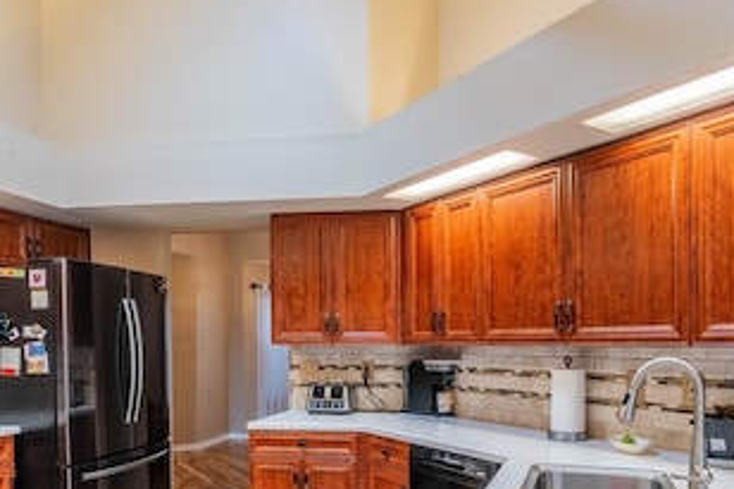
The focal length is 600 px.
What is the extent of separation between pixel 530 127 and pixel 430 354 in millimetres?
1709

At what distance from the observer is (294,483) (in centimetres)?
304

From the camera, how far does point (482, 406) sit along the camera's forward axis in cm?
313

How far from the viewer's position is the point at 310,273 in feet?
11.7

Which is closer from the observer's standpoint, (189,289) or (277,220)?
(277,220)

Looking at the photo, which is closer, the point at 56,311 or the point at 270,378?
the point at 56,311

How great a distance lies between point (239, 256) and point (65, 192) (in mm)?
4071

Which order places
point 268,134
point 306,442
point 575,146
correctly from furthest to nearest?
point 268,134 → point 306,442 → point 575,146

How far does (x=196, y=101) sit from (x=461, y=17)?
1.67 m

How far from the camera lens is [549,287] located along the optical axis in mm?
2467

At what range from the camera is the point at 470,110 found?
2.50 metres

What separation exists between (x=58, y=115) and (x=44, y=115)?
9cm

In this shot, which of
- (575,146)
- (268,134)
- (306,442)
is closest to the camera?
(575,146)

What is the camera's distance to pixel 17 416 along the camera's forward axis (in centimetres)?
320

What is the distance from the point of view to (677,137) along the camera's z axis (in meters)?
2.01

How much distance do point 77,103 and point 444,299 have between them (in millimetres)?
2531

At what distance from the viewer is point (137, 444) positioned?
11.5ft

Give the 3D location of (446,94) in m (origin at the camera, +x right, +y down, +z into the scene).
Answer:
(0.36, -0.61, 2.65)

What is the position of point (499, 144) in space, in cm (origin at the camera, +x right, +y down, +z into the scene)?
(53, -37, 239)

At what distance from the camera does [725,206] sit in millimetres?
1833

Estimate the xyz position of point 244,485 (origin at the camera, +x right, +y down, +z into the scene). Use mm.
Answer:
(-1075, 2172, 5219)

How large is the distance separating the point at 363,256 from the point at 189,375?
4.20 metres

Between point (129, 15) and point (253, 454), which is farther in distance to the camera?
point (129, 15)
